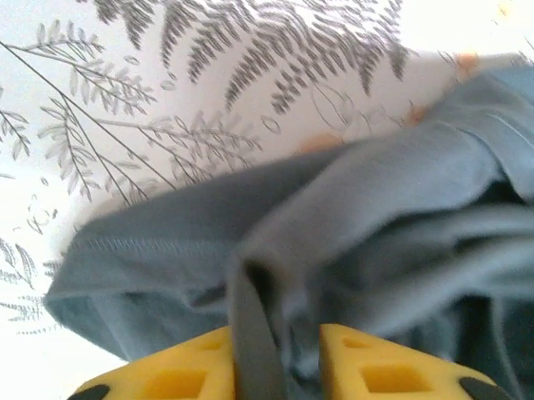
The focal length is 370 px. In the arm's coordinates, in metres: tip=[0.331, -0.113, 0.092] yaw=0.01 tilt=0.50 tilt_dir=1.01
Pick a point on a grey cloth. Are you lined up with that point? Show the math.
Grey cloth: pixel (427, 238)
Going straight down, the gripper lands at: (235, 276)
Offset right in the picture ≈ 0.055 m
Offset up in the picture ≈ 0.021 m
Picture right, in the arm's axes = (cos(yaw), sin(yaw)) = (cos(0.01), sin(0.01)) = (1.000, 0.010)
Picture up, in the arm's axes = (-sin(yaw), cos(yaw)) = (-0.010, 1.000)
Move = offset right × picture right + offset up × picture up = 0.055 × (1.000, 0.010) + 0.021 × (-0.010, 1.000) = (0.055, 0.022) m
Goal = tip + move = (0.331, -0.113) + (0.055, 0.022) = (0.386, -0.091) m
Distance to move = √(0.055² + 0.022²) = 0.059 m
Lined up (within 0.02 m)? 0.059 ≥ 0.02, so no
